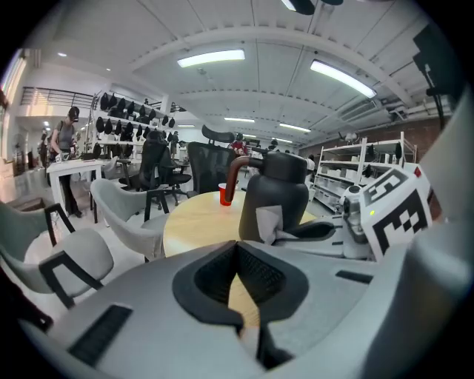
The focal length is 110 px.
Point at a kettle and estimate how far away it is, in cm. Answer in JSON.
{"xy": [278, 184], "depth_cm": 18.4}
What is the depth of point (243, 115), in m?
4.534
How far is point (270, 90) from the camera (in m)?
2.408
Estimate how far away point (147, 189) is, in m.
1.390
